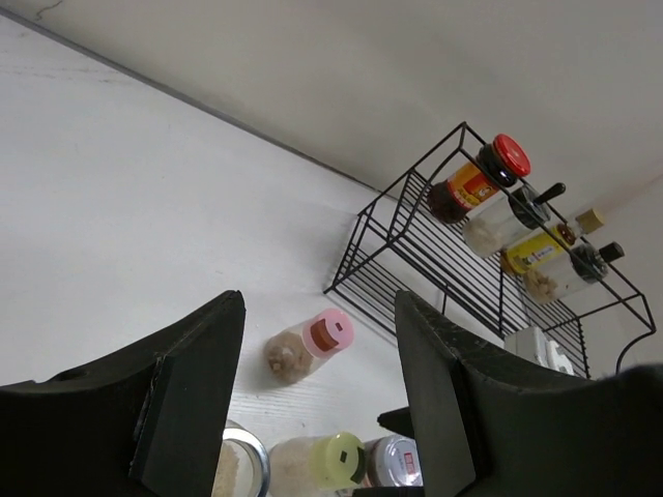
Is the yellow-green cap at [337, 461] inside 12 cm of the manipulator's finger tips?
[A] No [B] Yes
A
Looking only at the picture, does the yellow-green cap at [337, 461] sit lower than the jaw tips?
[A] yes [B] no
A
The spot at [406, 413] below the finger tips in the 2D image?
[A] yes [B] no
A
